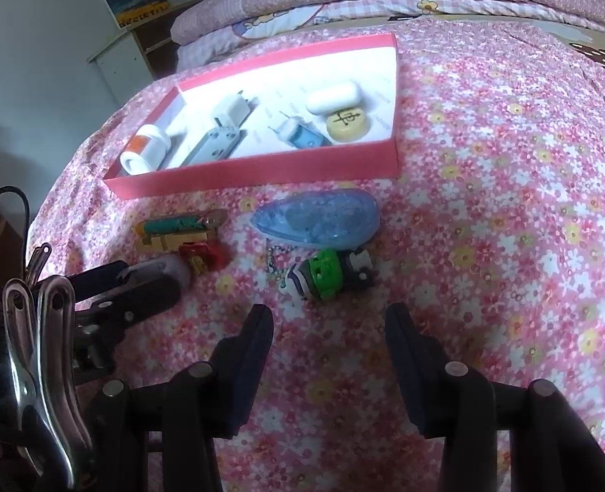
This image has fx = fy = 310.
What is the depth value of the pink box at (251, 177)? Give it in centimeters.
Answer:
20.7 cm, roughly.
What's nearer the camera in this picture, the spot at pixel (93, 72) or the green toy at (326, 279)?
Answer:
It looks like the green toy at (326, 279) is nearer.
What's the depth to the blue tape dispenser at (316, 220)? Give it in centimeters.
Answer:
16.3 cm.
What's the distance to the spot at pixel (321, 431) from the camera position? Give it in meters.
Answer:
The spot at pixel (321, 431) sits about 0.121 m away.
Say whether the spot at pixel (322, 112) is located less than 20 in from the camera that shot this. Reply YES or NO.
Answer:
YES
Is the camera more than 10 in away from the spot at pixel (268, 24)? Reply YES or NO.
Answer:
YES
